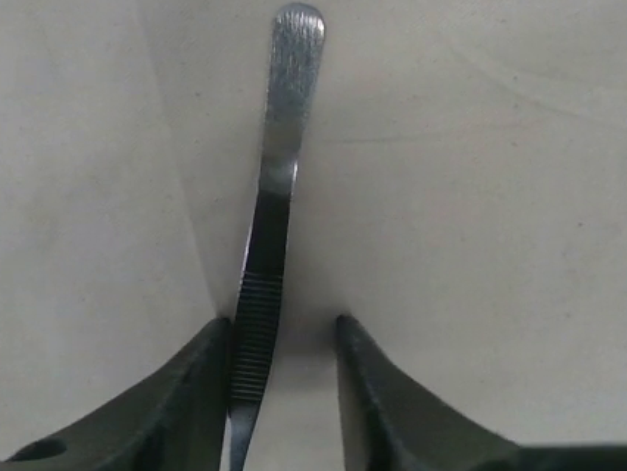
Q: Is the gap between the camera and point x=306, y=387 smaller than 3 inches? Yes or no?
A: No
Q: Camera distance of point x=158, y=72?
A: Somewhere near 122 millimeters.
